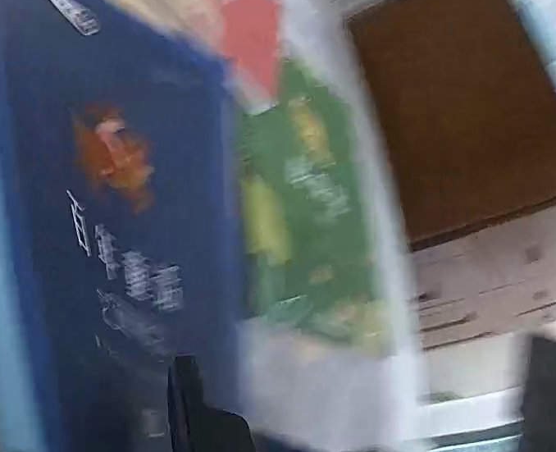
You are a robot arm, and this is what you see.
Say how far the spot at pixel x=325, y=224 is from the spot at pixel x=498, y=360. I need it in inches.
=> roughly 61.6 inches
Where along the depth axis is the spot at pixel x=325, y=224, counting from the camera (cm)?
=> About 32.4 centimetres from the camera.
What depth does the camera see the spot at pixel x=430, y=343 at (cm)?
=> Roughly 149.7 centimetres from the viewpoint.
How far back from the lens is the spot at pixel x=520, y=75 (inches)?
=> It's roughly 22.2 inches from the lens.
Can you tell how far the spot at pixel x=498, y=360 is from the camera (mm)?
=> 1614 millimetres from the camera.
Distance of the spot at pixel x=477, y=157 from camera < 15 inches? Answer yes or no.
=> no
